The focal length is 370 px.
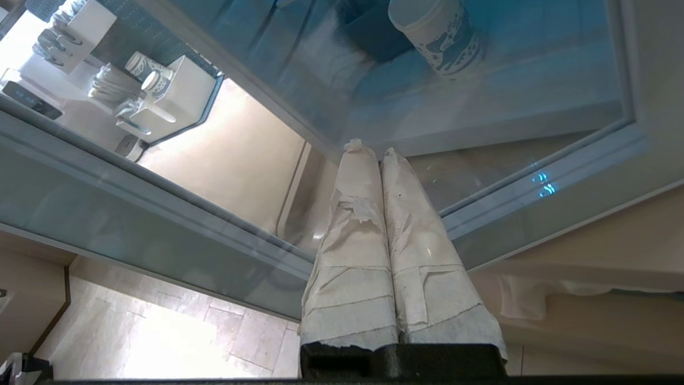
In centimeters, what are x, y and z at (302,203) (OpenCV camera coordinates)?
(-5.6, 1.6, 53.8)

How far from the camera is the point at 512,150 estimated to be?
0.372m

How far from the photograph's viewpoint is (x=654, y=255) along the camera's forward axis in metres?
0.267

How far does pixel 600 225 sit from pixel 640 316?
0.496 metres

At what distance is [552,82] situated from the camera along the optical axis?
32.1 centimetres

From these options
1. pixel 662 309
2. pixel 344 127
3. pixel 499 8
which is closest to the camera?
pixel 499 8

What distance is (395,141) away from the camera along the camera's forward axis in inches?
16.54

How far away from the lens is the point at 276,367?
162.4cm

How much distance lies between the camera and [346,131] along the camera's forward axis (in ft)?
1.579

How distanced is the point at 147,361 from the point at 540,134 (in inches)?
101.71

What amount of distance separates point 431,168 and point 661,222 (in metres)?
0.212

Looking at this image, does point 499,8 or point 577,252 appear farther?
point 499,8

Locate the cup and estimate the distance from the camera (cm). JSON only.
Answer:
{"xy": [437, 28], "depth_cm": 34.4}

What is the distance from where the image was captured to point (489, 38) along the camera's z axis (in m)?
0.387

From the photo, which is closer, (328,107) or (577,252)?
(577,252)

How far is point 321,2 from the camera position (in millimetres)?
432

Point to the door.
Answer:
(120, 209)

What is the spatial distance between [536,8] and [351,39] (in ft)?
0.674

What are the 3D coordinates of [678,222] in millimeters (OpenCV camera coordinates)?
(244, 21, 266)
